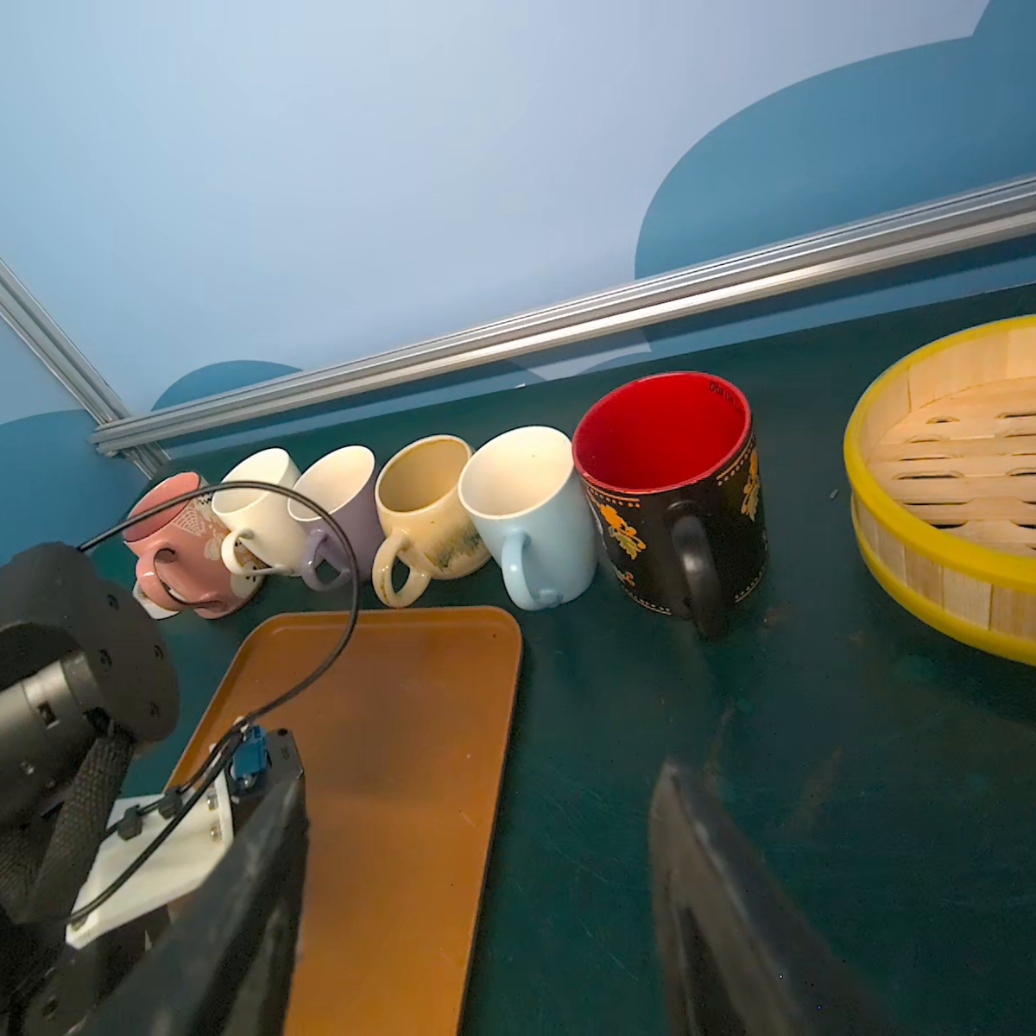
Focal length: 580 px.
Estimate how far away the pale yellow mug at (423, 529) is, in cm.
46.9
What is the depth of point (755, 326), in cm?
53.1
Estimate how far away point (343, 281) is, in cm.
64.1
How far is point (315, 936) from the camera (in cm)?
33.4
